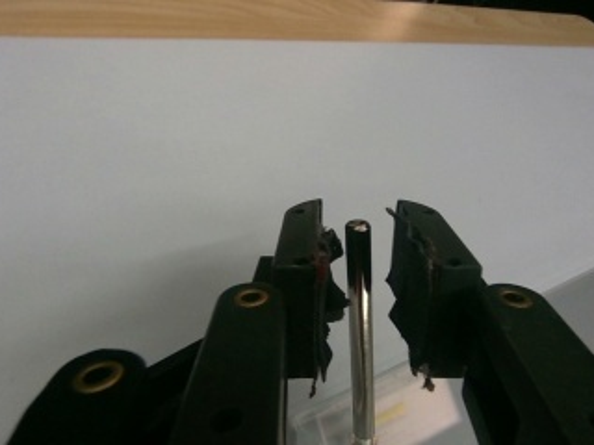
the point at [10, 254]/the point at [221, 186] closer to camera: point at [10, 254]
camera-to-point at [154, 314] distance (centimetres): 13.1
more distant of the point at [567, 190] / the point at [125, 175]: point at [567, 190]
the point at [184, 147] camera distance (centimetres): 17.3
